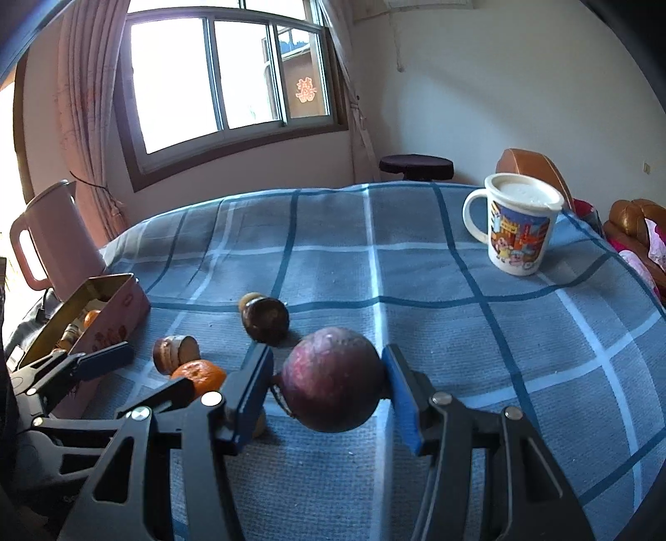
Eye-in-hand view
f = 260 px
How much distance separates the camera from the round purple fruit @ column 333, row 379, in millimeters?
About 93 millimeters.

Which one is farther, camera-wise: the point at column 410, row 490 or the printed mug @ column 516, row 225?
The printed mug @ column 516, row 225 is further.

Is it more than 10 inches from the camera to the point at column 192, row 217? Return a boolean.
True

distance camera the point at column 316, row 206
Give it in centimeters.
Close to 34.9 centimeters.

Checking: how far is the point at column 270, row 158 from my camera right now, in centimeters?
Close to 151.0 centimeters.

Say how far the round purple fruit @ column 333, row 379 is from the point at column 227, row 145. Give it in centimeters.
It's about 151.6 centimeters.

